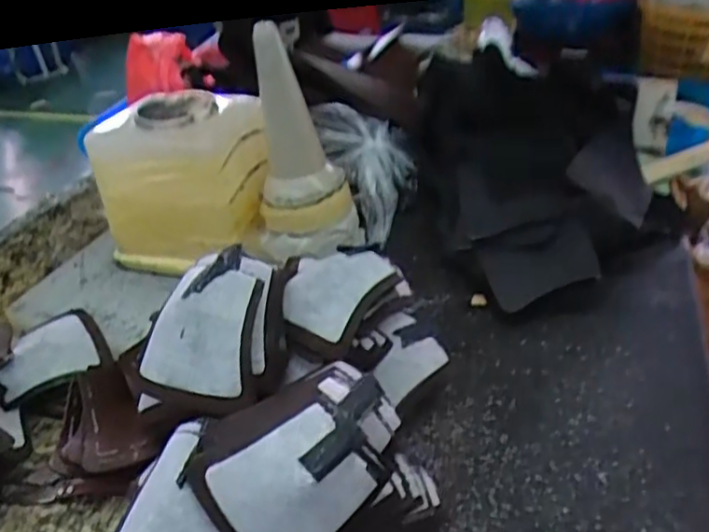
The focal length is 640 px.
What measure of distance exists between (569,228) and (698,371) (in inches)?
5.58

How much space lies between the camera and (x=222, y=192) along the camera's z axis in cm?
48.3

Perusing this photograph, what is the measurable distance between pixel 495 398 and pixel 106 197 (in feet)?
1.132

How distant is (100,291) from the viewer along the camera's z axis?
0.526m

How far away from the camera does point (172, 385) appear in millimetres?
343

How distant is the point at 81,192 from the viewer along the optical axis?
1.952 feet

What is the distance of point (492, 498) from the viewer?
1.137 ft

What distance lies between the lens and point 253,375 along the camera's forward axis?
34.2cm

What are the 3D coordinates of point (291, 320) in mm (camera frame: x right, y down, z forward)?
(-37, 32, 375)

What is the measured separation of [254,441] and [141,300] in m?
0.258

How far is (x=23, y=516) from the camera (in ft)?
1.272

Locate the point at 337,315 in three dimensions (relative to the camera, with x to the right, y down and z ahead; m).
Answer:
(-0.010, 0.028, 0.360)

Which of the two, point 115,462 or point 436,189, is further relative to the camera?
point 436,189

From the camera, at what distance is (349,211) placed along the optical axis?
20.24 inches

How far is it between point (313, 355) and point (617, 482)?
0.596 feet

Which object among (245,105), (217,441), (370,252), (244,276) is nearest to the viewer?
(217,441)

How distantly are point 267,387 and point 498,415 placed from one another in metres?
0.147

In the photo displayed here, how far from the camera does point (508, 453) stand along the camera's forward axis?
371 millimetres

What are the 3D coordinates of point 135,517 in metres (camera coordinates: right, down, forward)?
(-0.109, 0.125, 0.318)

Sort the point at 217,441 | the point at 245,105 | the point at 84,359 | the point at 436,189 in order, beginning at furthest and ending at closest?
the point at 436,189 > the point at 245,105 > the point at 84,359 > the point at 217,441

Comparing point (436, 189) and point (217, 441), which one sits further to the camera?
point (436, 189)

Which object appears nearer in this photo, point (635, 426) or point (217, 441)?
point (217, 441)

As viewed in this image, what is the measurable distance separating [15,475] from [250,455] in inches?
8.78
